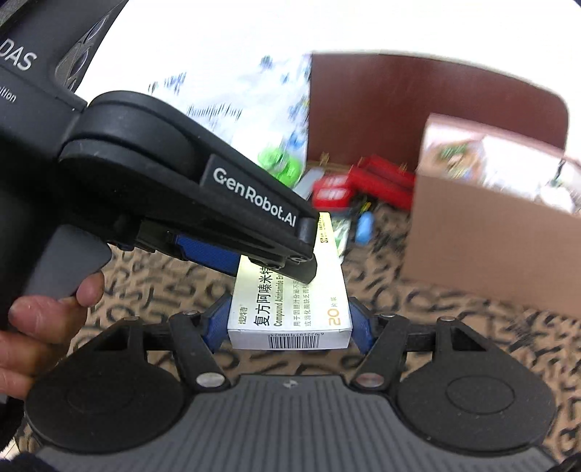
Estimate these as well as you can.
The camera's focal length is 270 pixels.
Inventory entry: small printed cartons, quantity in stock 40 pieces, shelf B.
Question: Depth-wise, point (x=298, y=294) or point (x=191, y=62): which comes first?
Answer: Point (x=298, y=294).

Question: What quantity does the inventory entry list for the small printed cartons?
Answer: The entry lists 40 pieces in stock.

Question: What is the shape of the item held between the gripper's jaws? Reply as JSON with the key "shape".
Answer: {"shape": "rectangular box"}

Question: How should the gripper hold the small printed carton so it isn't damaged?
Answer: Grip it by opposite sides with light pressure, since thin card can crush easily.

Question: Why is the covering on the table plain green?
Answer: The table covering isn't plain green; it has a brown and black leopard-style print.

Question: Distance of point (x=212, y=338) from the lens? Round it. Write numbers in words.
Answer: Ten centimetres.

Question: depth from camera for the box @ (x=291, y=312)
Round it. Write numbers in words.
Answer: Twelve centimetres.

